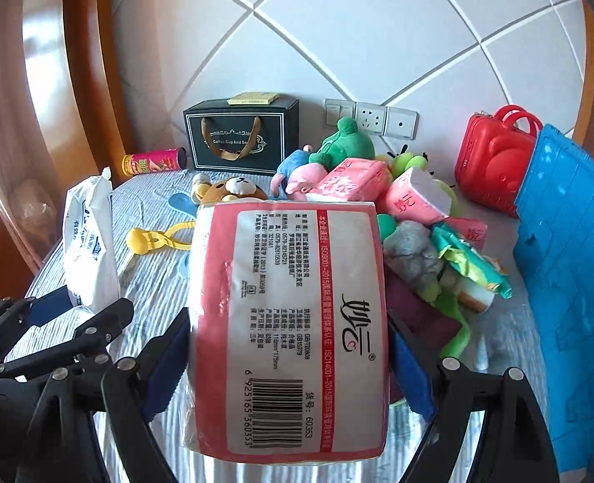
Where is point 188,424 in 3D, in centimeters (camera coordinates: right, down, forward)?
(-4.1, 7.1, 7.4)

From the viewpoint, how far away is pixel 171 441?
0.213m

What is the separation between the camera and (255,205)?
11.5 centimetres

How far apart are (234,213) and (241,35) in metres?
0.654

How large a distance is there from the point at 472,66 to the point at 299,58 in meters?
0.474

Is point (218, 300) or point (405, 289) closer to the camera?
point (218, 300)

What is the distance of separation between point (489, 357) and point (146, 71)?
107.7 cm

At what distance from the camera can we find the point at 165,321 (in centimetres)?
34.0

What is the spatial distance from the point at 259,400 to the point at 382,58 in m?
0.704

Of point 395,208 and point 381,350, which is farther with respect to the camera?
point 395,208

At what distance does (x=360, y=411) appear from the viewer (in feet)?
0.262

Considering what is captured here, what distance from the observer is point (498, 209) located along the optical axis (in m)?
0.549

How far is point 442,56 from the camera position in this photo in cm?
45.0

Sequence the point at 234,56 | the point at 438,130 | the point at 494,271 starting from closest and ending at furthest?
the point at 494,271, the point at 234,56, the point at 438,130

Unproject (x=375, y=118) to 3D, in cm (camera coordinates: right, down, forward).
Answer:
(21.4, -32.9, 60.9)

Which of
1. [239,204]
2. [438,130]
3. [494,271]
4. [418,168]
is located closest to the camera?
[239,204]

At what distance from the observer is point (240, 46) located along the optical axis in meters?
0.516

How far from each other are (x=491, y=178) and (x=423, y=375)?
2.151 feet

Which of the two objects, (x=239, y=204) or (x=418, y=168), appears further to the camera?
(x=418, y=168)

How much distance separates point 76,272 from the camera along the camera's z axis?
129mm

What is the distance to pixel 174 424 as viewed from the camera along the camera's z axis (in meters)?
0.230

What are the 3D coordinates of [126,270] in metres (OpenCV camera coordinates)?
(-0.322, 0.055, 0.406)

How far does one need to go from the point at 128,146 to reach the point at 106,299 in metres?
0.771
